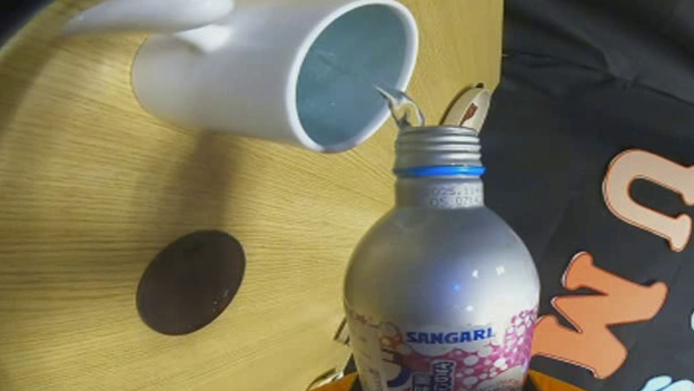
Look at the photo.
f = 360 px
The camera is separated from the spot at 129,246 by 19 centimeters.
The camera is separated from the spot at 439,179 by 11 centimeters.
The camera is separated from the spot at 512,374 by 10 centimeters.
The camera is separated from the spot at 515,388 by 10 centimeters.
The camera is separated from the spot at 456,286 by 9 centimeters.
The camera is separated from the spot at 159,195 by 20 centimeters.
